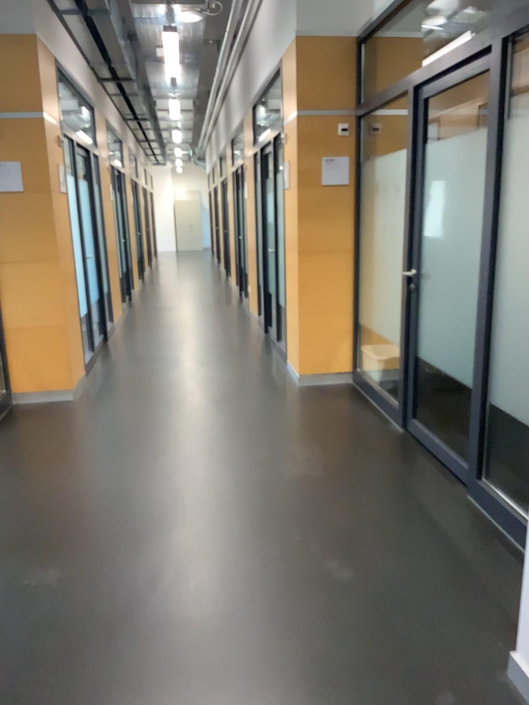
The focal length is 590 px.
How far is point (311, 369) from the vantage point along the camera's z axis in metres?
4.95

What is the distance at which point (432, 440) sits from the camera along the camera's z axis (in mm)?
3447

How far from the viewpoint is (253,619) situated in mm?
2084

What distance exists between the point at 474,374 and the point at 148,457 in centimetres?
188

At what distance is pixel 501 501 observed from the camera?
267 centimetres

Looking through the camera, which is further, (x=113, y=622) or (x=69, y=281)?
(x=69, y=281)

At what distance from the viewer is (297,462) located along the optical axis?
134 inches

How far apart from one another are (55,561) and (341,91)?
3.70 meters

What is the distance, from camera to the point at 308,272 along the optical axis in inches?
184

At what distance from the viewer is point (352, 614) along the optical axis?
6.90 ft

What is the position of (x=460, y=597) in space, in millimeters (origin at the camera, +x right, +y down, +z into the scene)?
(714, 908, 2180)

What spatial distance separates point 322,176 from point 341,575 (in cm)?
312

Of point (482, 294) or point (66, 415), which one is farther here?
point (66, 415)

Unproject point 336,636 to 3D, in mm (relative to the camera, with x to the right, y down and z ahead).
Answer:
(237, 960, 1995)

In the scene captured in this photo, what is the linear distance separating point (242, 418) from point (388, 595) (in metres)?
2.07

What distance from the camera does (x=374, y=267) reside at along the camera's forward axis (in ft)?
15.3

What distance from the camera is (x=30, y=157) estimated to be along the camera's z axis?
433cm

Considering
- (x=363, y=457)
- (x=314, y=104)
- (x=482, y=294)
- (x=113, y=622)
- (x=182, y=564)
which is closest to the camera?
(x=113, y=622)

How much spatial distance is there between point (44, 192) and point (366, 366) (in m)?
2.87

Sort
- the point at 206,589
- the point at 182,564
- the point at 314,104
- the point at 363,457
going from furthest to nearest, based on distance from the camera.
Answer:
the point at 314,104 → the point at 363,457 → the point at 182,564 → the point at 206,589

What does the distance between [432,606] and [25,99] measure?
4202 millimetres

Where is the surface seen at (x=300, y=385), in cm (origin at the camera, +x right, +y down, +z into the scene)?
(28, 29, 486)

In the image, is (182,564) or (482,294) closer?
(182,564)
